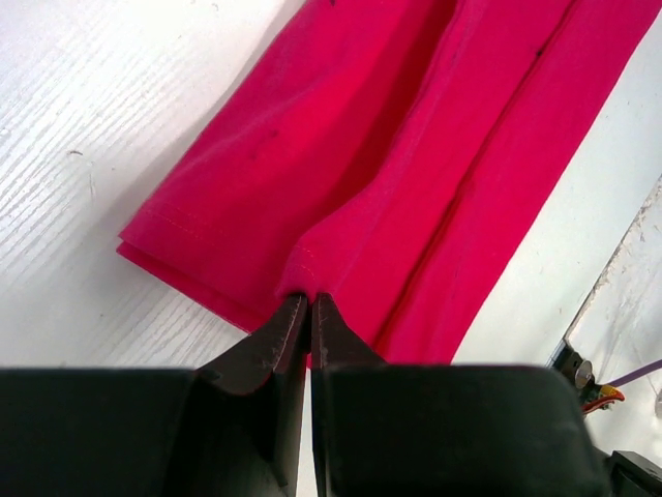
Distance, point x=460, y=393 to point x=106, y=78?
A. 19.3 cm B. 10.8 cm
A. 19.3 cm
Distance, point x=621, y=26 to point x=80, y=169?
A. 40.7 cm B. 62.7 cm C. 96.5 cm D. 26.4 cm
A. 40.7 cm
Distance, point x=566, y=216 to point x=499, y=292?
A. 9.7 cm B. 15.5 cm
A. 9.7 cm
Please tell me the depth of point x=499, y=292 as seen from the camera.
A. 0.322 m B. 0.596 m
A. 0.322 m
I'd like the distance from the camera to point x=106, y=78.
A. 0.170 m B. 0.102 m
A. 0.170 m
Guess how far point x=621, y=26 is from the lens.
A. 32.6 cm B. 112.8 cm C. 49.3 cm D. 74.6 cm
A. 32.6 cm
